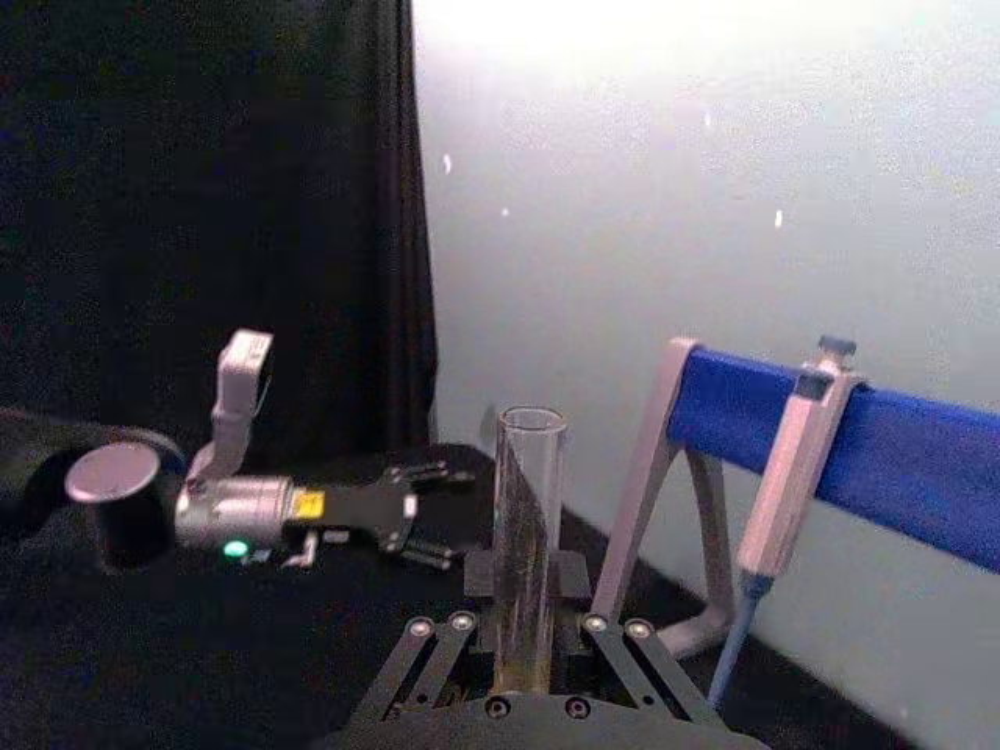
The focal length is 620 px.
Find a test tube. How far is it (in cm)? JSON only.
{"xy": [536, 530], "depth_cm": 13.9}
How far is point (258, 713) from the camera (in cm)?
46.0
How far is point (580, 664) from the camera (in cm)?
13.2
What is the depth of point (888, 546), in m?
0.44
